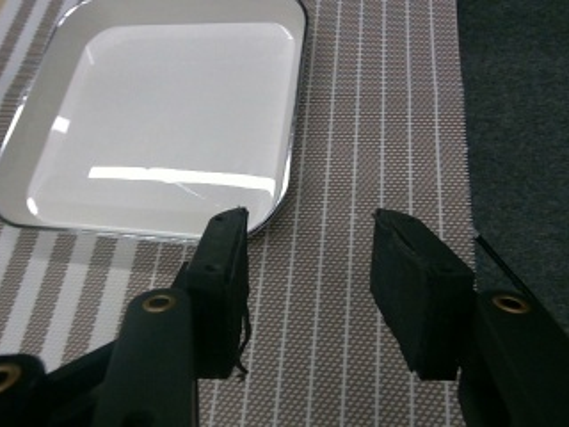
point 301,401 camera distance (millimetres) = 151
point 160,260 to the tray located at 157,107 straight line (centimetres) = 9
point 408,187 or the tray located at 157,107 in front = point 408,187
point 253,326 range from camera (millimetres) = 164
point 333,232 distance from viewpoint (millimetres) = 175
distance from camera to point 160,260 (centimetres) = 18
